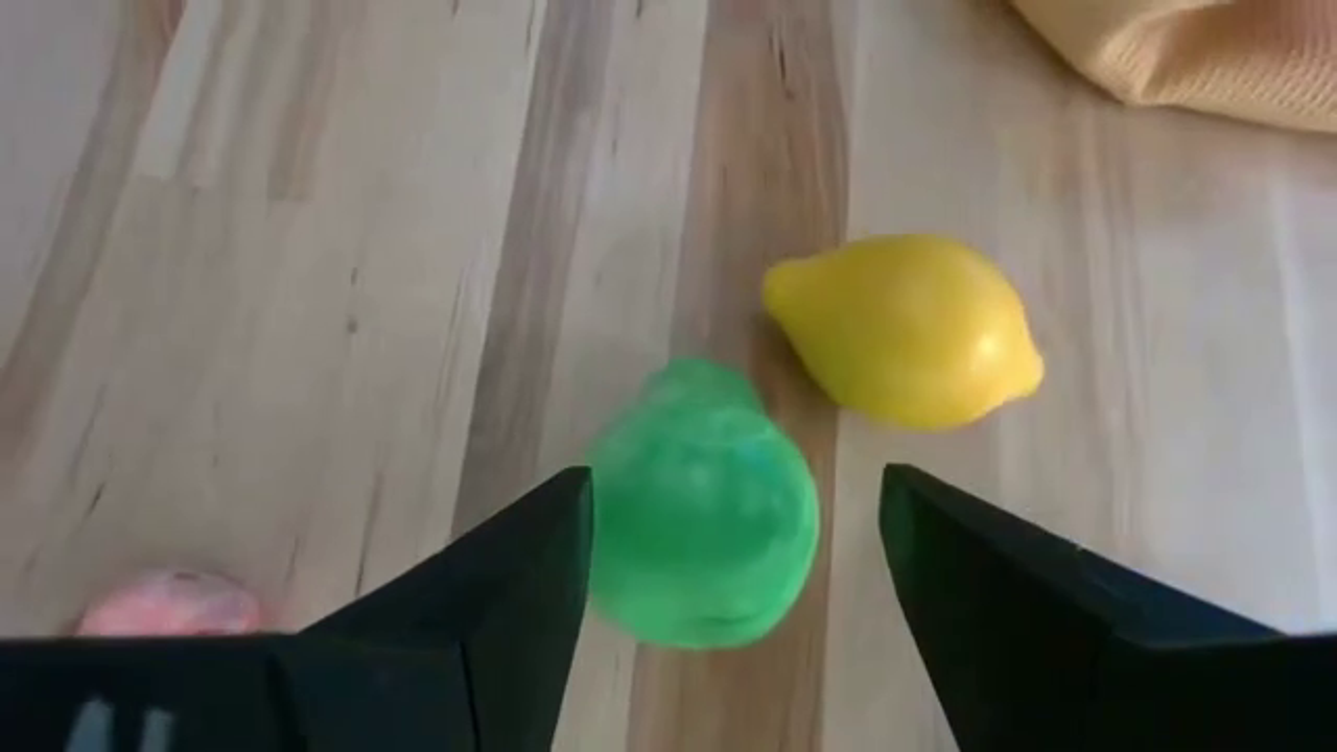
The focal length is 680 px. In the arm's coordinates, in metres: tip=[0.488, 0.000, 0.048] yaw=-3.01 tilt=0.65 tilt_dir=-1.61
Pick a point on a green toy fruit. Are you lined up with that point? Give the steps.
Green toy fruit: pixel (700, 521)
Going straight down, the gripper lands at: (733, 502)
Error right in the picture ≈ -0.005 m
Error up in the picture ≈ -0.003 m
Picture right, in the arm's axes = (cos(yaw), sin(yaw)) = (cos(-3.01), sin(-3.01)) = (-0.991, -0.131)
Picture up, in the arm's axes = (-sin(yaw), cos(yaw)) = (0.131, -0.991)
Move = error right × picture right + error up × picture up = -0.005 × (-0.991, -0.131) + (-0.003) × (0.131, -0.991) = (0.005, 0.004) m
Target = tip + move = (0.488, 0.000) + (0.005, 0.004) = (0.493, 0.004) m
Distance to move = √(0.005² + 0.004²) = 0.006 m
Lined up (within 0.02 m)? 0.006 < 0.02, so yes
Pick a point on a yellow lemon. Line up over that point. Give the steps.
Yellow lemon: pixel (905, 331)
Going straight down, the gripper lands at: (733, 502)
Error right in the picture ≈ 0.038 m
Error up in the picture ≈ 0.036 m
Picture right, in the arm's axes = (cos(yaw), sin(yaw)) = (cos(-3.01), sin(-3.01)) = (-0.991, -0.131)
Picture up, in the arm's axes = (-sin(yaw), cos(yaw)) = (0.131, -0.991)
Move = error right × picture right + error up × picture up = 0.038 × (-0.991, -0.131) + 0.036 × (0.131, -0.991) = (-0.033, -0.041) m
Target = tip + move = (0.488, 0.000) + (-0.033, -0.041) = (0.455, -0.041) m
Distance to move = √((-0.033)² + (-0.041)²) = 0.053 m
Lined up to begin with (within 0.02 m)? 0.053 ≥ 0.02, so no
